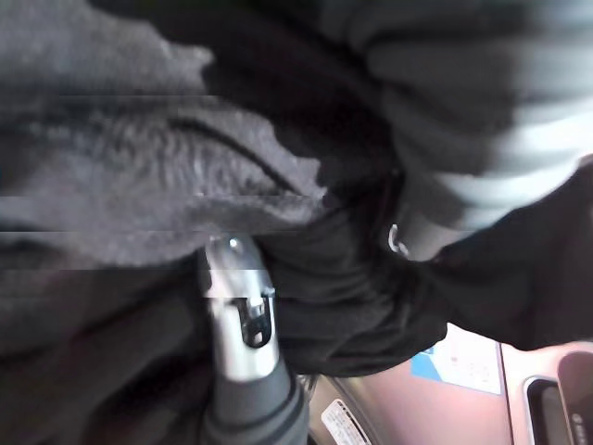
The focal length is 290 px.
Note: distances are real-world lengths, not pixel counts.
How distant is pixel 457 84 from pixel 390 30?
1.9 cm

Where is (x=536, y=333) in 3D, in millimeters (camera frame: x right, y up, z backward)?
(90, -37, -112)

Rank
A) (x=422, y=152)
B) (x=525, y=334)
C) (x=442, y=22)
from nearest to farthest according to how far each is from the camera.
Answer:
1. (x=442, y=22)
2. (x=422, y=152)
3. (x=525, y=334)

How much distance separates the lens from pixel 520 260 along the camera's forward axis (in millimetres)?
113

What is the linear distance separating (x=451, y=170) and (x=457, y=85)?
2.4 cm

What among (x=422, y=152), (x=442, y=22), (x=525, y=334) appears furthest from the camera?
(x=525, y=334)

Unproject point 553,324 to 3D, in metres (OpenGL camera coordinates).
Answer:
(0.097, -0.033, -0.112)

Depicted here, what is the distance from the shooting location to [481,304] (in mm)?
123

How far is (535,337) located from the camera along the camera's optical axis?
0.113 m

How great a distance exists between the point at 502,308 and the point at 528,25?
103mm

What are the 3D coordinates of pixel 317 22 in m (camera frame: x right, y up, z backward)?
(0.004, 0.060, -0.081)

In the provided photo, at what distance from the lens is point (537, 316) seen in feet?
0.369

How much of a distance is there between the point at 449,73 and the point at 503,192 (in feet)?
0.121

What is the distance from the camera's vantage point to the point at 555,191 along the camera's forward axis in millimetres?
131

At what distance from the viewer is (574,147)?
69 mm

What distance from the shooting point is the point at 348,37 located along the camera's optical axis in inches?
3.01

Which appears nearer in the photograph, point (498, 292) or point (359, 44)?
point (359, 44)

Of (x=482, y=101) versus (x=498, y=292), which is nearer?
(x=482, y=101)

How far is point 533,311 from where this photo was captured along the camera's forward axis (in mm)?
114

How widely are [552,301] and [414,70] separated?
115 mm

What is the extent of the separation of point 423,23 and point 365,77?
0.97 inches

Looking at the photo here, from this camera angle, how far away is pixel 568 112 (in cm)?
6.2

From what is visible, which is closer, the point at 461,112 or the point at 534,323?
the point at 461,112
